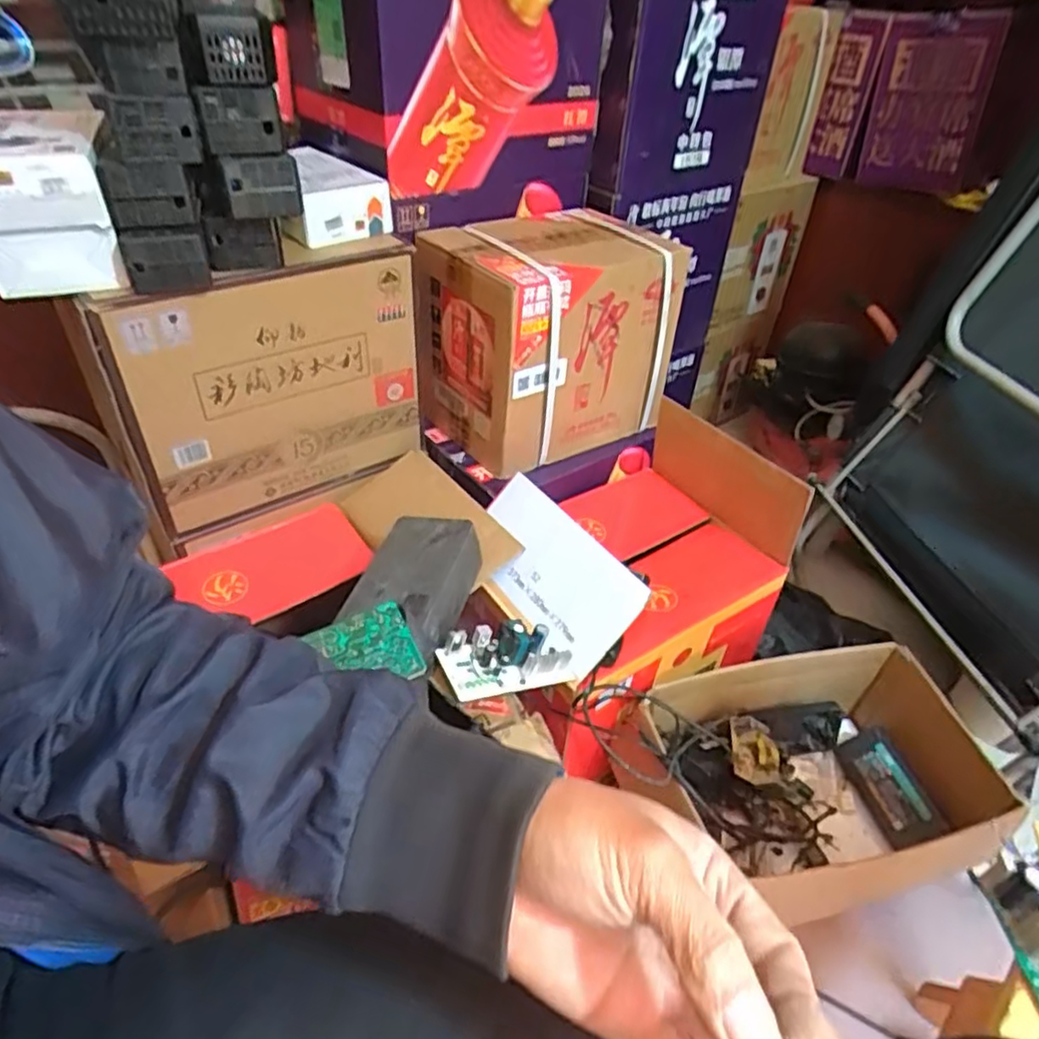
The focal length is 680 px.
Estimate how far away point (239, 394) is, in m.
0.854
